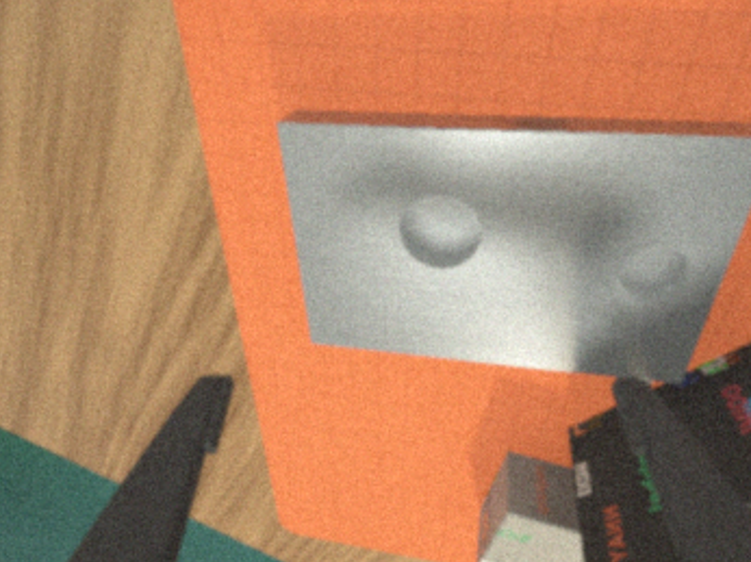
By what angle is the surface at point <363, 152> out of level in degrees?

0

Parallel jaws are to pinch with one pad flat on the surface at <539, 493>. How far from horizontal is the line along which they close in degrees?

0

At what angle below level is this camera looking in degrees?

55

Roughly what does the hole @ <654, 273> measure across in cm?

2

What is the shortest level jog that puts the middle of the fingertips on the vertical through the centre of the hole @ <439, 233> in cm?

2

